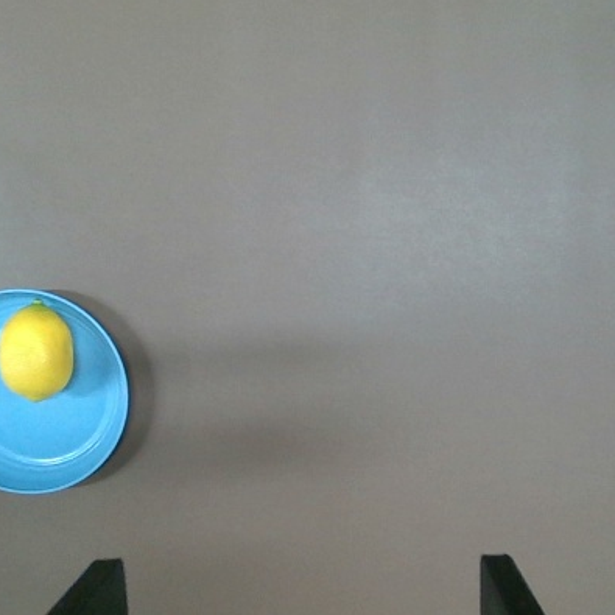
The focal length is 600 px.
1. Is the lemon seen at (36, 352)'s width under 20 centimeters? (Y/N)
Y
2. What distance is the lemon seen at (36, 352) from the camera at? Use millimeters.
About 528 millimeters from the camera.
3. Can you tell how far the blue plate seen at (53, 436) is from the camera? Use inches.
Maybe 23.1 inches.
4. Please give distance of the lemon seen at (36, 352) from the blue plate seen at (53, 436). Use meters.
approx 0.103 meters
